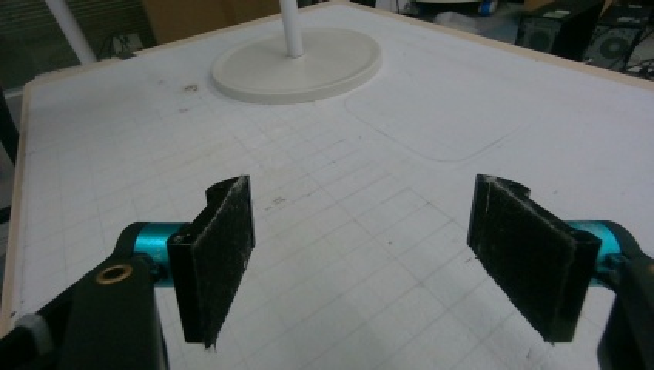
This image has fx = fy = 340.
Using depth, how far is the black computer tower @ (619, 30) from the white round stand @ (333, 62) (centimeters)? 141.9 centimetres
